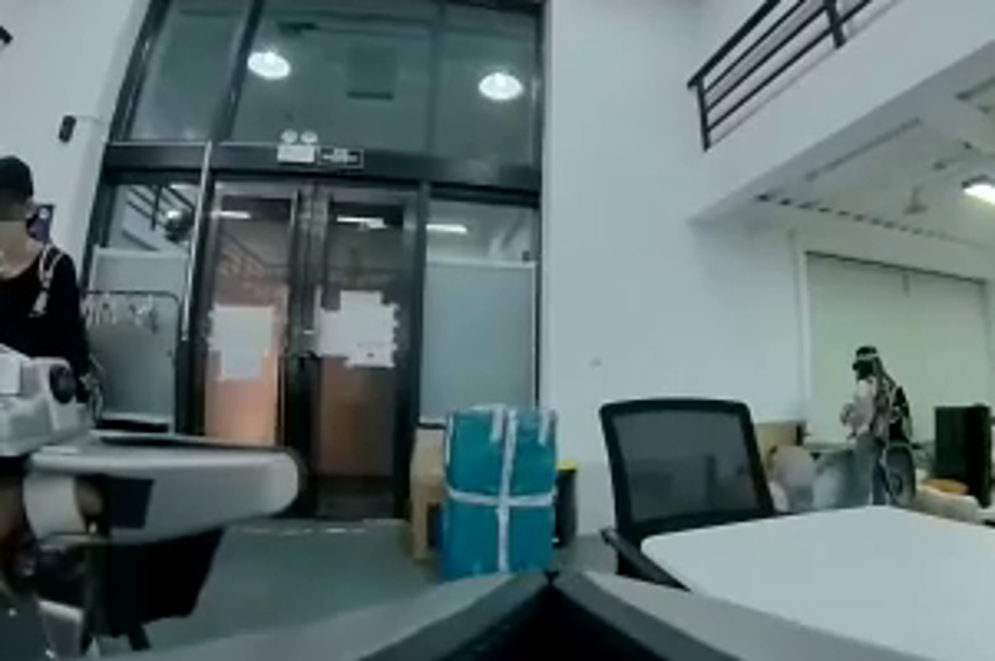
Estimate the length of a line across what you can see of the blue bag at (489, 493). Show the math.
Real size ≈ 52.4 cm
Edges: (447, 491), (552, 497)
Size in pixels = √((552 − 447)² + (497 − 491)²) = 105 px
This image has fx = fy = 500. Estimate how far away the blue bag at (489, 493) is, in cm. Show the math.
Depth = focal length × real size / size in pixels = 500 × 52.4 / 105 = 249.5 cm
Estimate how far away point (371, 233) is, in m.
3.581
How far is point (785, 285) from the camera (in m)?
4.003
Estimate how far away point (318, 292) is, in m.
3.465
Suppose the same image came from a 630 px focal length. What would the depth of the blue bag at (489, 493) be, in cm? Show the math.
Depth = focal length × real size / size in pixels = 630 × 52.4 / 105 = 314.4 cm
